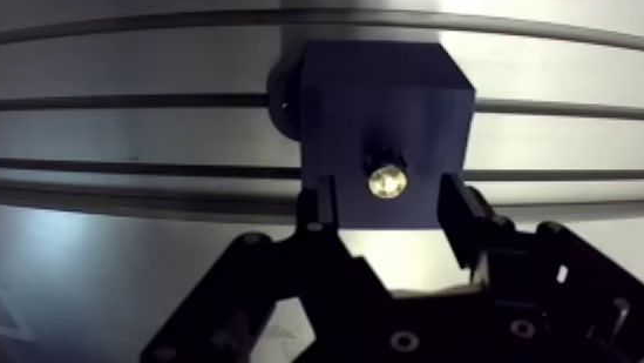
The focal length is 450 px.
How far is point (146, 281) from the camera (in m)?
0.328
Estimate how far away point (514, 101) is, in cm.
26.0
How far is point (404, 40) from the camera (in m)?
0.240
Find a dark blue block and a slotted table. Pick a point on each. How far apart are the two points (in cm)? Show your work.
Dark blue block: at (384, 121), depth ≈ 18.8 cm
Slotted table: at (108, 62), depth ≈ 25.4 cm
Offset in the image plane ≈ 16.0 cm
Depth offset = 25.4 - 18.8 = 6.6 cm
Straight-line distance = √(offset in the image plane² + depth offset²) = √(16.0² + 6.6²) = 17.3 cm
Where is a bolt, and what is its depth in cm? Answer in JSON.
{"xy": [387, 180], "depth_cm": 18.8}
